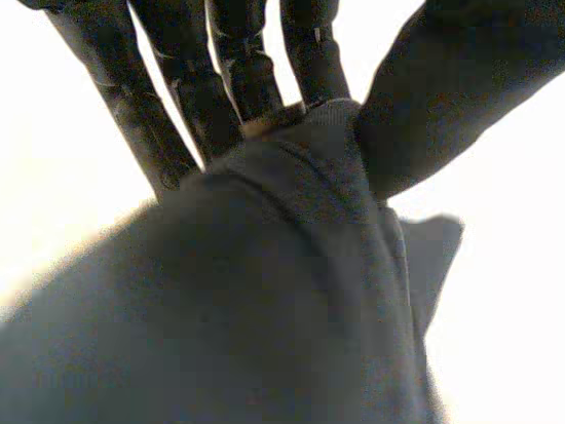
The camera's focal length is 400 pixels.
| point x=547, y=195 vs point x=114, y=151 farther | point x=114, y=151 |
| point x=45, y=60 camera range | 46.2 cm |
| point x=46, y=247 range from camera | 47.6 cm |
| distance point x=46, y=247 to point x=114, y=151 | 13.7 cm |
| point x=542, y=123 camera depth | 32.7 cm |
